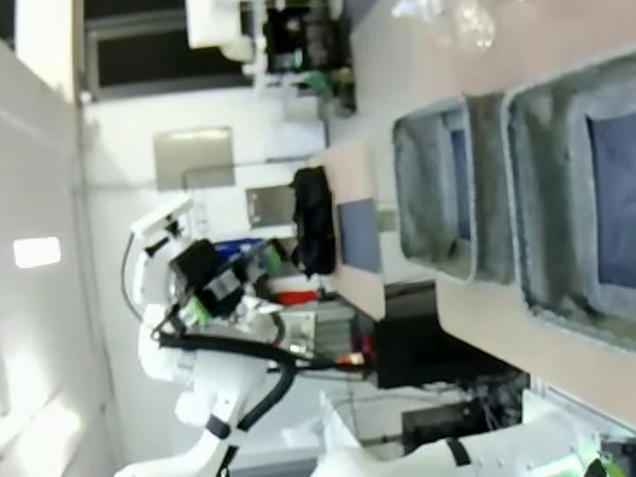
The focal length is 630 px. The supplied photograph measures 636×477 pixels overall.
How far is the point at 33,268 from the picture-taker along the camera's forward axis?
4248mm

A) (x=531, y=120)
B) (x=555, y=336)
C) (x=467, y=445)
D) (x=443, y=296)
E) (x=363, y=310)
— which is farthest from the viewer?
(x=363, y=310)

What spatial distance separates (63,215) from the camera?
5.174 meters

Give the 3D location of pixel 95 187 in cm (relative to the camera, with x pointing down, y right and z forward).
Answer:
(-54.4, -220.2, 605.7)

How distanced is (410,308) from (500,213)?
1391 mm

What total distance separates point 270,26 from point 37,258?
103.16 inches

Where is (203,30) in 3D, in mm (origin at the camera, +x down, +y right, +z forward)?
(-1782, -978, 5160)

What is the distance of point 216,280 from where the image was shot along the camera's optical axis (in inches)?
27.82

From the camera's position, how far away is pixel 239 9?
5.193 m

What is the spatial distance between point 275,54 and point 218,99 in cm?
116.0

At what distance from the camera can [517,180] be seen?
1.923 feet

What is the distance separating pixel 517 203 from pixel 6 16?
6.138 m

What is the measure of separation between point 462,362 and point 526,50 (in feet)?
5.001

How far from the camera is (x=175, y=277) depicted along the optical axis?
2.395 ft

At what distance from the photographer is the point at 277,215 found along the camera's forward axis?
6175 mm

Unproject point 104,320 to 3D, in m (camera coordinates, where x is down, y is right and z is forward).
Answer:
(0.741, -2.040, 5.785)

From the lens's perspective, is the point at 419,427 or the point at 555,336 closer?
the point at 555,336

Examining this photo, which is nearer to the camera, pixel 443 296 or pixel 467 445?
pixel 467 445

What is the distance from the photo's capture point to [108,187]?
6064 millimetres

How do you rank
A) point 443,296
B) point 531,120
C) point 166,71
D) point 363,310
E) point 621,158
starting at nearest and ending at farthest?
point 621,158 → point 531,120 → point 443,296 → point 363,310 → point 166,71

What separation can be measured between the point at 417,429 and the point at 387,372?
94.1 cm

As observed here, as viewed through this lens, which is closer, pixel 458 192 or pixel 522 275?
pixel 522 275

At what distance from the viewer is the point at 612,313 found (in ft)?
1.792
